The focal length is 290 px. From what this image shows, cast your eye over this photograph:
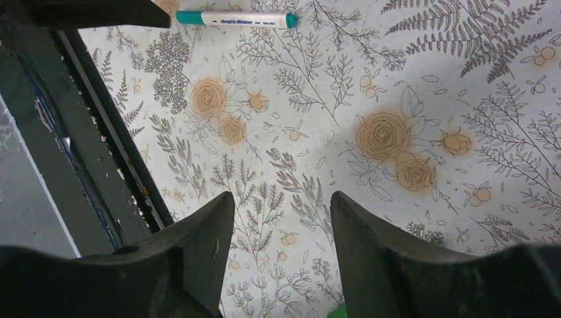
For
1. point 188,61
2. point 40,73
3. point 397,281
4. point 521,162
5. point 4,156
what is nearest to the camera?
point 397,281

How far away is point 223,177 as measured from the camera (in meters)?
0.293

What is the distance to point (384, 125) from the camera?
240mm

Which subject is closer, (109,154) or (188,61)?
(188,61)

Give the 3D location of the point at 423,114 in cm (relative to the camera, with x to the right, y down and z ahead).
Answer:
(11.3, -3.9, 23.0)

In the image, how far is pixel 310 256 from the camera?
0.892ft

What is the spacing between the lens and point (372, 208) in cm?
25.0

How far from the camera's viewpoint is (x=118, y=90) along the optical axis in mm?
325

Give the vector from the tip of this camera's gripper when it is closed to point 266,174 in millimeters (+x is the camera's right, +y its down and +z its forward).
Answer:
(-16, -6, 128)

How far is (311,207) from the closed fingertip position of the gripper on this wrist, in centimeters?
12.3

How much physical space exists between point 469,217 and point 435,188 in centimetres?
3.4

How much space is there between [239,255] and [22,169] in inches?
13.13

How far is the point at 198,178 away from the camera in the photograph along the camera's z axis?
302mm

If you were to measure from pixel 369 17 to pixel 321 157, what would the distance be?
123mm

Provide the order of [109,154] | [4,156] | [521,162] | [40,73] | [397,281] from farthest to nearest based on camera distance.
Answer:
[4,156]
[40,73]
[109,154]
[521,162]
[397,281]

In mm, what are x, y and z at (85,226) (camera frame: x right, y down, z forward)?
(-250, 80, 357)

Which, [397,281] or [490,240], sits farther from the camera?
[490,240]

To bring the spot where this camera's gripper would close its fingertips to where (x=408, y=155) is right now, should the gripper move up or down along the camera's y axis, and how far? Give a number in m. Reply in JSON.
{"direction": "up", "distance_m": 0.024}

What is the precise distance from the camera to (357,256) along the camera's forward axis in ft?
0.315

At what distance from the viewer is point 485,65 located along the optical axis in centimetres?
21.4

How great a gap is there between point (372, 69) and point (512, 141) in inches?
4.67

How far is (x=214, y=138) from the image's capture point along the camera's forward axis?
29.2cm

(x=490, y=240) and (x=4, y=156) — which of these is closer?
(x=490, y=240)

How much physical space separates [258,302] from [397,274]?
0.872 ft

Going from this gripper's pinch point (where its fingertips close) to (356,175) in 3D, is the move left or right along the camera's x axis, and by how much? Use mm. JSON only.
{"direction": "right", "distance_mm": 65}

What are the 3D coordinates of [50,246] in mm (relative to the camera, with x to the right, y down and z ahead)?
(-313, 113, 381)

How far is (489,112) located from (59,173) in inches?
18.47
